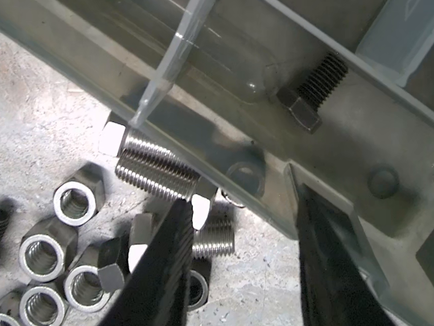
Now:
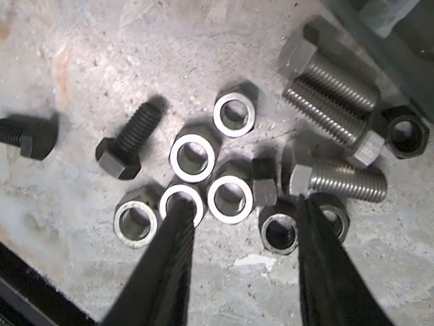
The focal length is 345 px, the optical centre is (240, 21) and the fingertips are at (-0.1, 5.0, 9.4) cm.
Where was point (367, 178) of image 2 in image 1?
[216, 234]
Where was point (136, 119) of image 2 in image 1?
out of view
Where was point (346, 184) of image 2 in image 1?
[196, 246]
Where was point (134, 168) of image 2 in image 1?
out of view
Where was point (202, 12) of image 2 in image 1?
[28, 105]
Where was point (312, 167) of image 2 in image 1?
[147, 243]
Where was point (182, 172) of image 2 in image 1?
[34, 274]
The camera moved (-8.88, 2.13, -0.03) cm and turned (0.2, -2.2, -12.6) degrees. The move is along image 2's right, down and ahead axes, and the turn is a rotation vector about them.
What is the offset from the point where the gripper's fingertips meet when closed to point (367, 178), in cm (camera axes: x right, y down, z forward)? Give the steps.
In image 1: (216, 234)
Lens distortion: small
Corrected for the turn = (216, 234) rotated by (-0.2, 2.2, 12.6) degrees = (183, 226)
Shift in x = 183 - 367 = -184 px
Pixels from centre = 183 - 240 = -57 px
Depth = (focal length × move right - pixels from centre × move ahead) / shift = (345 × (-8.88) - (-57) × (-0.03)) / (-184) = (-3063.6 - 1.71) / (-184) = -3065.31 / (-184) = 16.7 cm
Right of the camera ≈ 6.1 cm
Down from the camera ≈ 7.1 cm
Offset = (right, down, depth) - fingertips = (6.1, 7.1, 16.7) - (-0.1, 5.0, 9.4) = (6.2, 2.1, 7.3) cm
Would the fingertips close on that exact spot? no
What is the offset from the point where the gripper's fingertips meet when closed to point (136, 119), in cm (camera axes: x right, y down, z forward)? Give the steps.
In image 1: out of view, so can't triangulate
Depth by eye ≈ 17.4 cm
Right of the camera ≈ -5.3 cm
Down from the camera ≈ 4.6 cm
Offset = (right, down, depth) - fingertips = (-5.3, 4.6, 17.4) - (-0.1, 5.0, 9.4) = (-5.2, -0.4, 8.0) cm
Would the fingertips close on that exact spot? no
